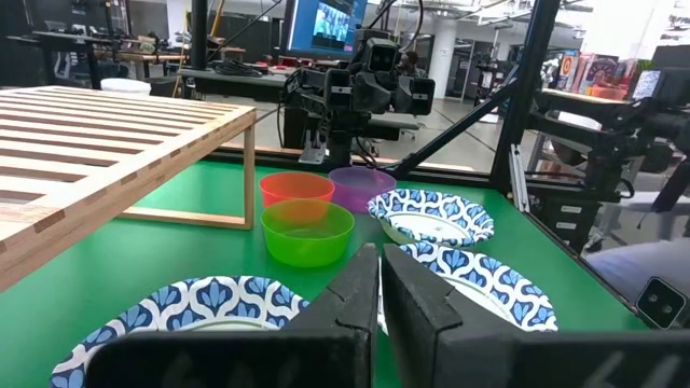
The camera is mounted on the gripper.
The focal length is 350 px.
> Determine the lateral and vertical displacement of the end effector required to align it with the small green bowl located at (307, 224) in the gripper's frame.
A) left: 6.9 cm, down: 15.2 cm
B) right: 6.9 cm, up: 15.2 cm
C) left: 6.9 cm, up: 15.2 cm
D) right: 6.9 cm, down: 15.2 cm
A
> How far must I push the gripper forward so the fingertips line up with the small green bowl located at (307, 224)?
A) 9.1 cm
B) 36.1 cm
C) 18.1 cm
B
